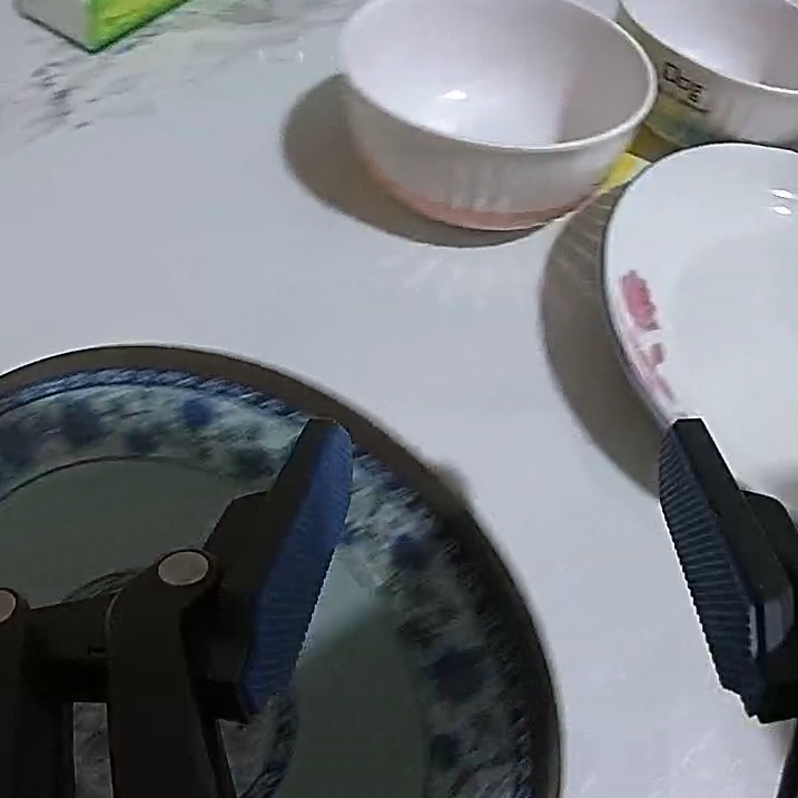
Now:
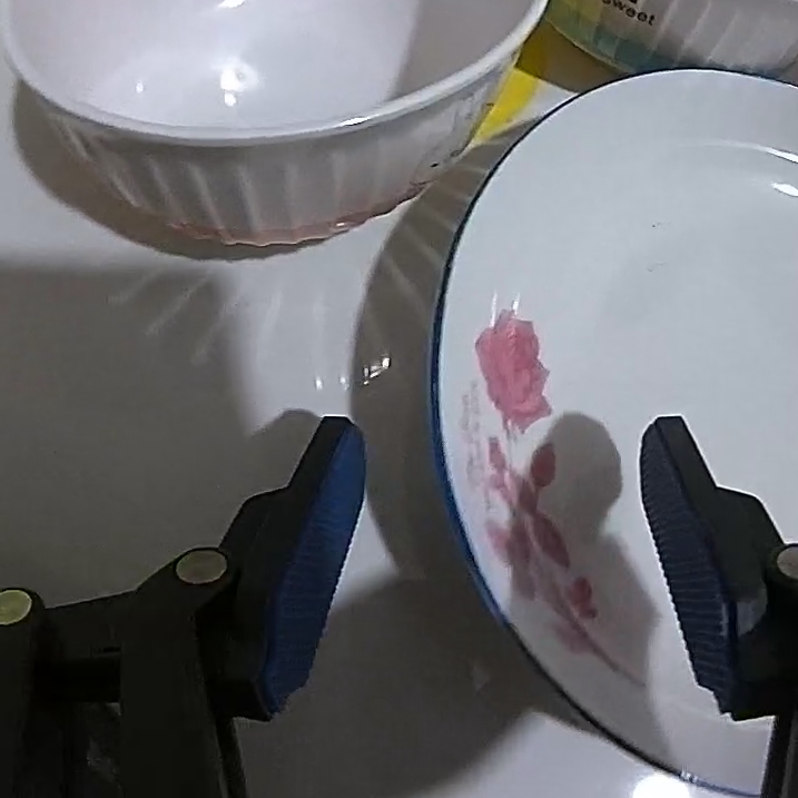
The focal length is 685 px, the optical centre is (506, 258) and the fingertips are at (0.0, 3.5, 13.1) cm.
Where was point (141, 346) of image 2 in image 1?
[404, 292]
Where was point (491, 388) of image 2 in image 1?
[628, 307]
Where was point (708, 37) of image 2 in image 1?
[741, 122]
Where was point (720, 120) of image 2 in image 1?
[751, 176]
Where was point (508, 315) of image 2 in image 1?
[632, 273]
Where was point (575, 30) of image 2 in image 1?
[656, 122]
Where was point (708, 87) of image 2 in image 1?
[740, 155]
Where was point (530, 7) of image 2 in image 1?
[645, 103]
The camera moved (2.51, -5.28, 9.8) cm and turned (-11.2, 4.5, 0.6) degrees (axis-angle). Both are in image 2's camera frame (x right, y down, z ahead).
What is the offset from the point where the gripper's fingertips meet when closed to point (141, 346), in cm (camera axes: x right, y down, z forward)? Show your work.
Same point in image 1: (404, 292)
Lens distortion: too large to triangulate
Estimated depth ≈ 13.3 cm
Right of the camera ≈ -7.9 cm
Down from the camera ≈ 1.9 cm
Offset = (right, down, depth) - fingertips = (-7.9, 1.9, 13.3) - (0.0, 3.5, 13.1) = (-7.9, -1.6, 0.2) cm
If I closed now, would that point be between the fingertips? no
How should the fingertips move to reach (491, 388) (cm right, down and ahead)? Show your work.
Same point in image 1: (628, 307)
Lens distortion: small
Without the rotation = (628, 307) rotated by (11.2, -4.5, -0.6) degrees = (573, 172)
Parallax in y = 172 - 388 = -216 px
Pixels from centre = 172 - 258 = -86 px
Depth = (focal length · move down - pixels from centre · move ahead) / parallax = (685 · (-5.28) - (-86) · 9.8) / (-216) = (-3616.8 - (-842.8)) / (-216) = -2774 / (-216) = 12.8 cm
Right of the camera = (x - centre x) · depth / focal length = (491 - 506) · 12.8 / 685 = -0.3 cm
Down from the camera = (y - centre y) · depth / focal length = (388 - 258) · 12.8 / 685 = 2.4 cm
Offset = (right, down, depth) - fingertips = (-0.3, 2.4, 12.8) - (0.0, 3.5, 13.1) = (-0.3, -1.1, -0.3) cm
If I closed now, would that point be between the fingertips? yes
